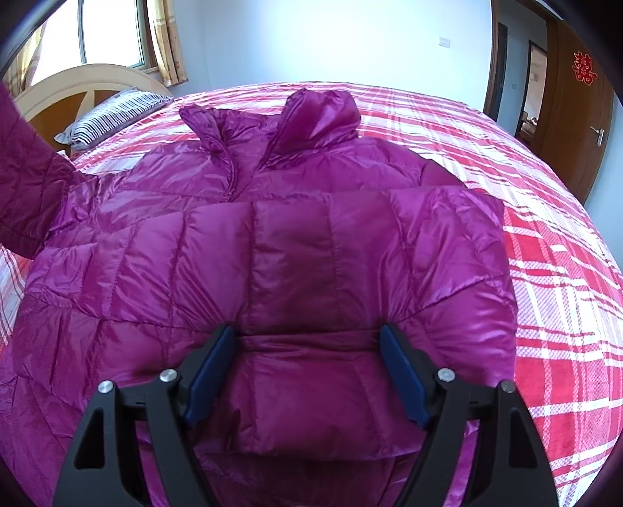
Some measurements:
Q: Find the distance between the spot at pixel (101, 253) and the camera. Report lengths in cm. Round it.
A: 13
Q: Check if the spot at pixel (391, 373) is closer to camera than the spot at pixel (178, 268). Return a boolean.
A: True
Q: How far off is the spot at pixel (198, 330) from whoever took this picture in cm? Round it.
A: 11
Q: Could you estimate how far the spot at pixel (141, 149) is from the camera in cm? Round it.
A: 37
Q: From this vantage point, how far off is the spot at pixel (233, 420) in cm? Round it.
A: 8
